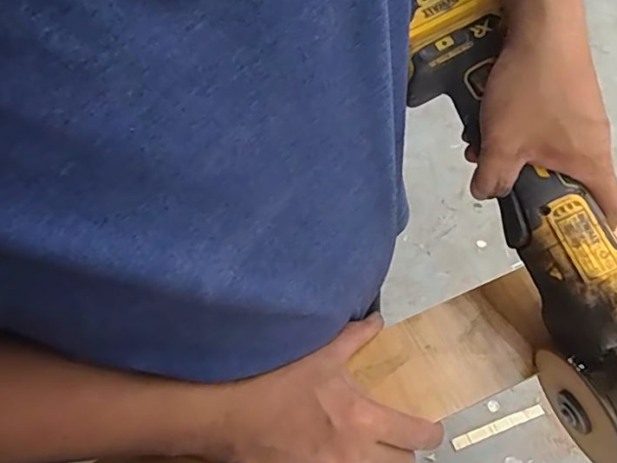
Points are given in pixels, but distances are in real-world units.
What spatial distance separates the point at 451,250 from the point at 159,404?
1.304 metres

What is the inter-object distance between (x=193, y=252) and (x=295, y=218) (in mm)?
67

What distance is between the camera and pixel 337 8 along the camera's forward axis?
24.1 centimetres

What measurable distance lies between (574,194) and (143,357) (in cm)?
30.1

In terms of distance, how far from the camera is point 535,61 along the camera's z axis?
1.063ft

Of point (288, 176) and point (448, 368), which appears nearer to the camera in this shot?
point (288, 176)

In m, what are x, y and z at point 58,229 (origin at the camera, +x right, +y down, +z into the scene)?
(-0.099, -0.001, 0.209)

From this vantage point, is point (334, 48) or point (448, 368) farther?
point (448, 368)

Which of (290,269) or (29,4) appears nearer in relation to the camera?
(29,4)

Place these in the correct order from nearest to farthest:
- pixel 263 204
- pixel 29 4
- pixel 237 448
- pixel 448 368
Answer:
1. pixel 29 4
2. pixel 263 204
3. pixel 237 448
4. pixel 448 368

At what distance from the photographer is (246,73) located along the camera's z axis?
23.2 centimetres

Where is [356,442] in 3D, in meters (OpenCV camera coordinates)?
(0.031, 0.138, 0.339)

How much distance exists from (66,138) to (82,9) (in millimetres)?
46

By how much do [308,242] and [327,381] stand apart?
108mm

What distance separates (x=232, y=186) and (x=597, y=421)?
10.55 inches

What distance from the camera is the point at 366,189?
33.4 centimetres

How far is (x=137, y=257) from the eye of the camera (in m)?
0.237

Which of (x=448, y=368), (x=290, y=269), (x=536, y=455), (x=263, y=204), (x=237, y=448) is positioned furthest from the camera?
(x=536, y=455)

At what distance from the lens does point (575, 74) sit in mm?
325

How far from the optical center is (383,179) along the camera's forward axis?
34.3 cm

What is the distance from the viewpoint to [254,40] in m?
0.224

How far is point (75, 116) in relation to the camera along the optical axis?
19.1 cm

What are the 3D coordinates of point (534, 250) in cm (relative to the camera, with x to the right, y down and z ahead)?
(15.5, 1.3, 35.5)
